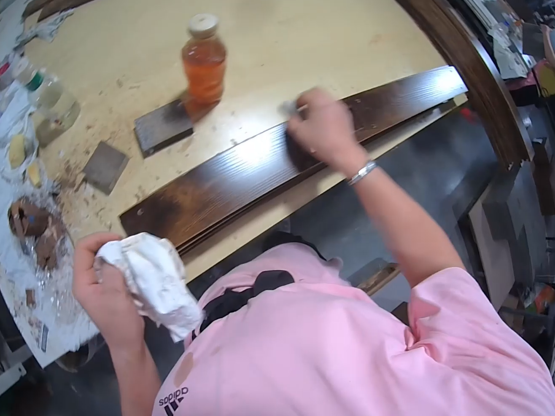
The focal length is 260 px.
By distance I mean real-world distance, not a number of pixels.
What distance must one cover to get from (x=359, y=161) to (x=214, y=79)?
0.857 ft

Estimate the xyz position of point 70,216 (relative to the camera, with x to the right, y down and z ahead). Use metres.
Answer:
(-0.388, 0.005, 0.372)

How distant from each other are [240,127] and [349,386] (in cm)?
44.6

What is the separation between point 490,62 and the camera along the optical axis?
539mm

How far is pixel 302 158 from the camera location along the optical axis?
0.408 metres

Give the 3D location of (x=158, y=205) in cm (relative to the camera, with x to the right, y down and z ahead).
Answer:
(-16.8, -0.7, 34.1)

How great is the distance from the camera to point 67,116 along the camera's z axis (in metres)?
0.368

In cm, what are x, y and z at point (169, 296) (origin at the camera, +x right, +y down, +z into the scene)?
(-9.1, 7.3, 19.6)

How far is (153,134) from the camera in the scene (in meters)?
0.408

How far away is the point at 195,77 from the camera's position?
0.360 meters

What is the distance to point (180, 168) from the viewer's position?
44.0 cm

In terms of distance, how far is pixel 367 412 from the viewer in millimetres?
122

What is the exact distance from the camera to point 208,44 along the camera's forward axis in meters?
0.310

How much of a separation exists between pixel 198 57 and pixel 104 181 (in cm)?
26.3

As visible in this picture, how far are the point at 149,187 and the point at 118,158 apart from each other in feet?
0.264

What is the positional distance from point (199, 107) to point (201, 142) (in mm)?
70

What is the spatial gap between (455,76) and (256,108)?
1.917 ft

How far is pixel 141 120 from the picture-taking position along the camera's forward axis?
1.335ft
